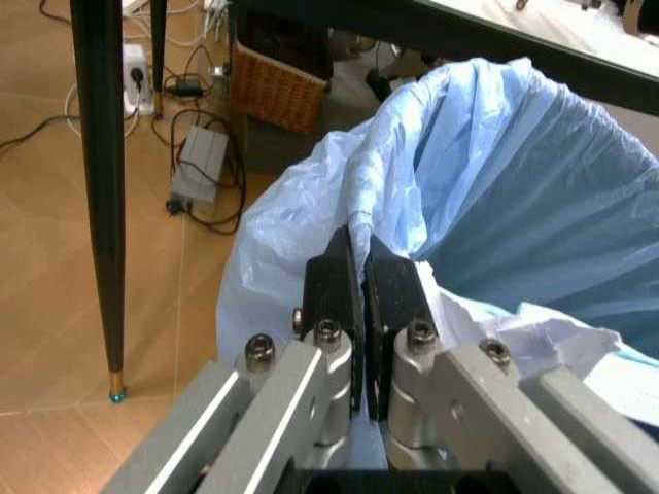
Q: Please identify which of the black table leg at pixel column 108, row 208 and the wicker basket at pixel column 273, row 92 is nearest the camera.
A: That's the black table leg.
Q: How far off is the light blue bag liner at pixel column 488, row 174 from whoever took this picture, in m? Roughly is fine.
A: It's roughly 0.20 meters from the lens.
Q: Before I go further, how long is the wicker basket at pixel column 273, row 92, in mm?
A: Roughly 293 millimeters at its longest.
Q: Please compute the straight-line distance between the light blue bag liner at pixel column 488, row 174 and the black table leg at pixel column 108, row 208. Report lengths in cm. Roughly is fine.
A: I'd say 49 centimeters.
